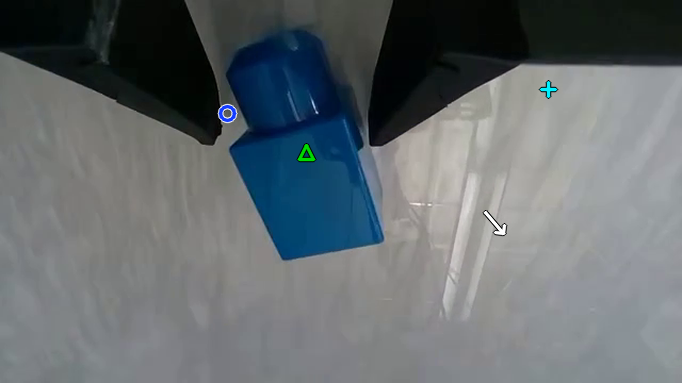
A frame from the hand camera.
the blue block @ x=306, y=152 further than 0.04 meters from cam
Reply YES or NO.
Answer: YES
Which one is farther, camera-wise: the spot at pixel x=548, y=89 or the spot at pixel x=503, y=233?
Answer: the spot at pixel x=503, y=233
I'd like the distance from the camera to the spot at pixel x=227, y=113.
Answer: 0.115 meters
